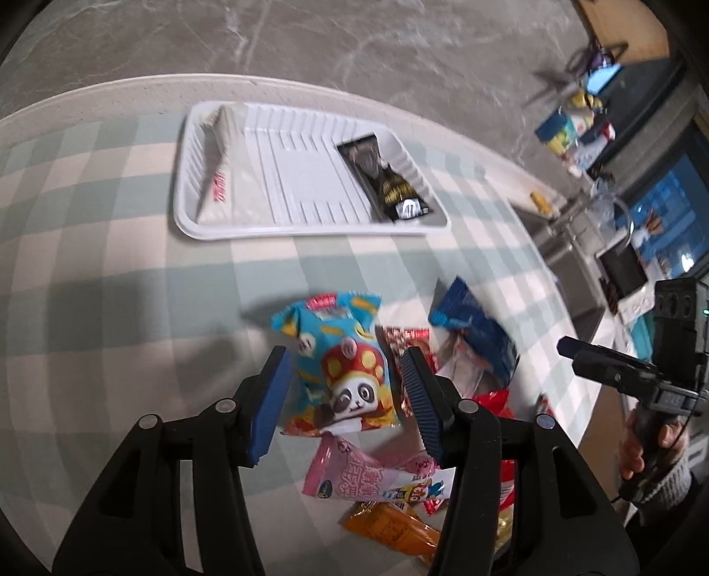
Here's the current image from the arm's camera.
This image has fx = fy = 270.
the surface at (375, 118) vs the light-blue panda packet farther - the surface at (375, 118)
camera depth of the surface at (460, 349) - 236 mm
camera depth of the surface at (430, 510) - 156 mm
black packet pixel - (390, 181)
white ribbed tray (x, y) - (309, 228)
